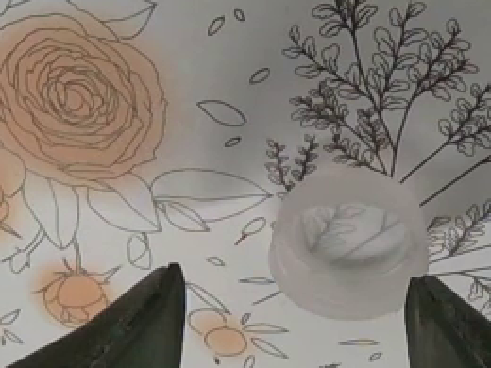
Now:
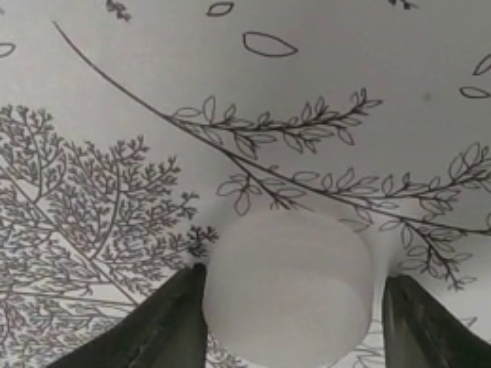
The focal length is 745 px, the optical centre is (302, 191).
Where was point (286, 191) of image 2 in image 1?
out of view
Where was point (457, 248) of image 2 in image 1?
out of view
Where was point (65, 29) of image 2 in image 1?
out of view
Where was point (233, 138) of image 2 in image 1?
out of view
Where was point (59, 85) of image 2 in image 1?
out of view
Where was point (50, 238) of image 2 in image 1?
out of view
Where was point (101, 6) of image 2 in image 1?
out of view
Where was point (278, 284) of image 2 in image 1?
out of view
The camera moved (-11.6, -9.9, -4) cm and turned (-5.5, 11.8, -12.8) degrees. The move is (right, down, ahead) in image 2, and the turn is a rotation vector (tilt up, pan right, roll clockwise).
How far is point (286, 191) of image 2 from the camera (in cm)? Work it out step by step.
Match in image 1: out of view, so can't triangulate
Depth by eye ≈ 13.5 cm
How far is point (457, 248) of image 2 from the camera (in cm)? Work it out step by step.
Match in image 1: out of view, so can't triangulate
Depth by eye ≈ 14.1 cm
